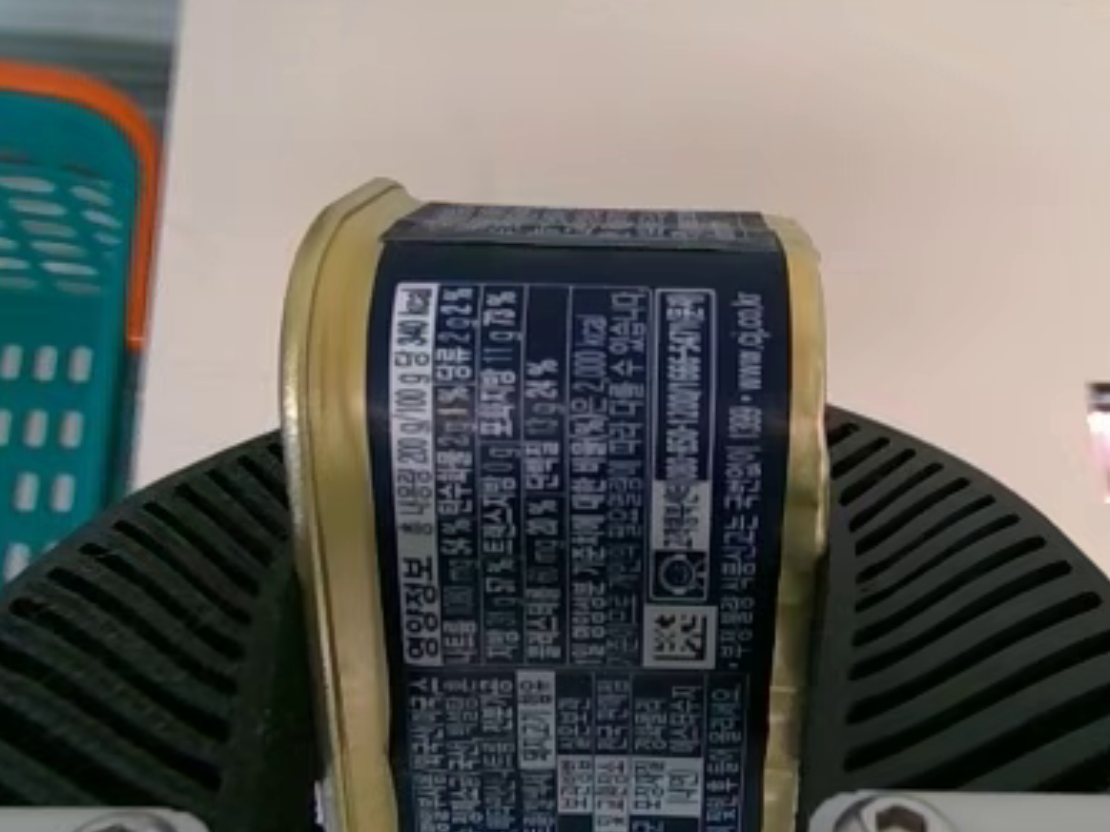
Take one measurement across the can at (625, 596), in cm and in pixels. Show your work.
True span: about 4.6 cm
Opposite edges: (311, 608), (814, 590)
Apparent span = sqrt((814 - 311)^2 + (608 - 590)^2) = 503 px
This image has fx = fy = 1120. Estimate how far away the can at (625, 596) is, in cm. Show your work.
Distance from the camera = focal length * true span / apparent span = 1120 * 4.6 / 503 = 10.2 cm
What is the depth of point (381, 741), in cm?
10.7
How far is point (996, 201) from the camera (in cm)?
47.2
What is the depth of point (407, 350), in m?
0.10
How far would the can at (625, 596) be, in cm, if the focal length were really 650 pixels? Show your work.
Distance from the camera = focal length * true span / apparent span = 650 * 4.6 / 503 = 5.9 cm
